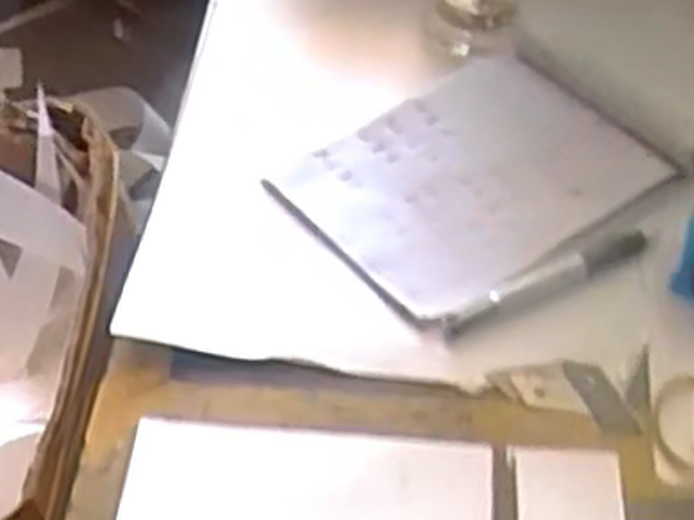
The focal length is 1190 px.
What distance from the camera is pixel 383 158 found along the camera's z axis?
656 millimetres

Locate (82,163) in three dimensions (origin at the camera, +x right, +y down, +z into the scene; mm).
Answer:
(-237, -86, 1080)

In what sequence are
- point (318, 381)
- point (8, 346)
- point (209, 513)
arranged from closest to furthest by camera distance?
point (209, 513)
point (318, 381)
point (8, 346)

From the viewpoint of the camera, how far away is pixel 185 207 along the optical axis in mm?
600

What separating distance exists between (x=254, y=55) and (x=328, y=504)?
31.7cm

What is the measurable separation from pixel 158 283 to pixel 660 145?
0.918ft

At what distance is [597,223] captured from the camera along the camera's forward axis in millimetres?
619

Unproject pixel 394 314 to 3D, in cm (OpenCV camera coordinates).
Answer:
(2.3, 2.6, 57.2)

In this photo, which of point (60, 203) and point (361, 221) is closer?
point (361, 221)

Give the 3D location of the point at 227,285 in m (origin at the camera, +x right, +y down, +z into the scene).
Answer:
(-0.057, 0.012, 0.568)

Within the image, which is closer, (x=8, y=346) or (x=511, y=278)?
(x=511, y=278)

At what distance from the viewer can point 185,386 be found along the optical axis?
53.4cm

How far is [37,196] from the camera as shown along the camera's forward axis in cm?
107.8

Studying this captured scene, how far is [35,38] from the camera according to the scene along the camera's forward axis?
2.27 m

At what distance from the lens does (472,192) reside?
636 mm

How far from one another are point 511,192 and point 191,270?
179 mm

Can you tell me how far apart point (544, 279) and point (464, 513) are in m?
0.15

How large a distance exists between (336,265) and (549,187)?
126mm

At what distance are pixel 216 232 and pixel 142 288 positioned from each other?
0.06m

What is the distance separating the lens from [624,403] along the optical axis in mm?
536

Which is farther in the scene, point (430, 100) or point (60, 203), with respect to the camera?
point (60, 203)

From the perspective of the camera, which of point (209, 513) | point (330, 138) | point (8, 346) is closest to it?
point (209, 513)

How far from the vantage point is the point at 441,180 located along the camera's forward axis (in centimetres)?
64.3
